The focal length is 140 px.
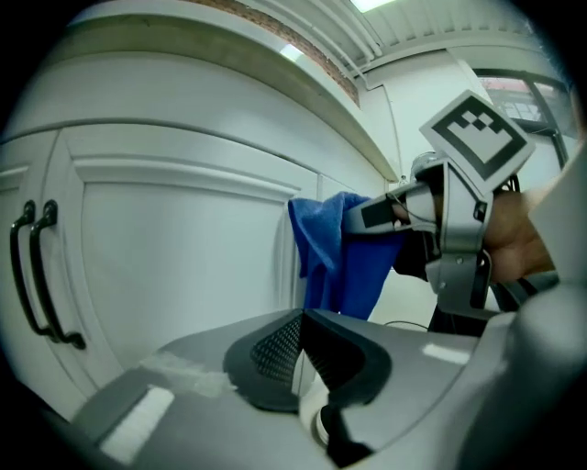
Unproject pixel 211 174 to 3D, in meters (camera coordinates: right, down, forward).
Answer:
(-0.073, -0.054, 0.099)

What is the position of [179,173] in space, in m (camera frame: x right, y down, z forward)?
(-0.093, -0.051, 0.082)

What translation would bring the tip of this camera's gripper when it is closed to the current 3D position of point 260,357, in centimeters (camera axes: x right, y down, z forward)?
(-2.6, 0.5, -5.6)

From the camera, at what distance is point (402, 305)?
45.7 cm

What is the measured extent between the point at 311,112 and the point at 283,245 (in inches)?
7.67

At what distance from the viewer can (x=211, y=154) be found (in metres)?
0.10

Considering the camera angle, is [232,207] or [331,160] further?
[331,160]

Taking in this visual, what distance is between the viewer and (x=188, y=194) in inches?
3.65

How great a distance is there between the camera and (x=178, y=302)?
0.09m

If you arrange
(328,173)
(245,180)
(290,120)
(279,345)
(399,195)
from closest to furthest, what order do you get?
(279,345)
(399,195)
(245,180)
(290,120)
(328,173)

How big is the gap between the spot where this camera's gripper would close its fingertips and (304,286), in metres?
0.07

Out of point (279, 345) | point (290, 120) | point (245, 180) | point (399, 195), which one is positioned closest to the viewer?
point (279, 345)

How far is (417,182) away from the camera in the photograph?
0.263ft

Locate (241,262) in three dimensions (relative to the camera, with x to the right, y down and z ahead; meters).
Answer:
(-0.055, 0.023, 0.128)

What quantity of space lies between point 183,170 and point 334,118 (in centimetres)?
21.4

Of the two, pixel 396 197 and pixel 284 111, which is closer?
pixel 396 197

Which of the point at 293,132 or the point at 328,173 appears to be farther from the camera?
the point at 328,173

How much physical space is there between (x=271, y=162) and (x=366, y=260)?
0.14m

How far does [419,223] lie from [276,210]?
0.437 feet

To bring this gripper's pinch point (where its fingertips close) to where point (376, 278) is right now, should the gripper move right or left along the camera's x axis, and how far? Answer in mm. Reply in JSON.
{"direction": "right", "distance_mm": 68}

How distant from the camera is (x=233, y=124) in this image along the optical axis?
10.2cm

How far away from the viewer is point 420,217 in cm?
8.4

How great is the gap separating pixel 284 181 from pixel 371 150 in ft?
0.74

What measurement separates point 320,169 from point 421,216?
14.1 centimetres

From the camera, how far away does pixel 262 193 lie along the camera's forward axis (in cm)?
13.3

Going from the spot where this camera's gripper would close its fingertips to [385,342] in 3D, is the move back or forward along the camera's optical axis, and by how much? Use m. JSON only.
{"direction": "back", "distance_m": 0.059}

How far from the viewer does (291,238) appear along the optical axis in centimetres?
16.0
